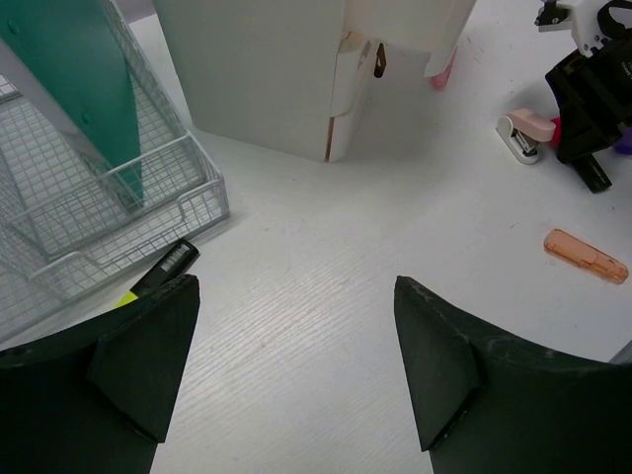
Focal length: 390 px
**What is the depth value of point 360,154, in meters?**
0.468 meters

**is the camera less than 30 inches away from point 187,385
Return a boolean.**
true

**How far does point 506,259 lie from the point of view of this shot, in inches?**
16.3 inches

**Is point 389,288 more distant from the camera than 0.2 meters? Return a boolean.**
true

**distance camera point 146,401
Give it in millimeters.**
103 millimeters

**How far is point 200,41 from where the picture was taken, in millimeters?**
359 millimeters

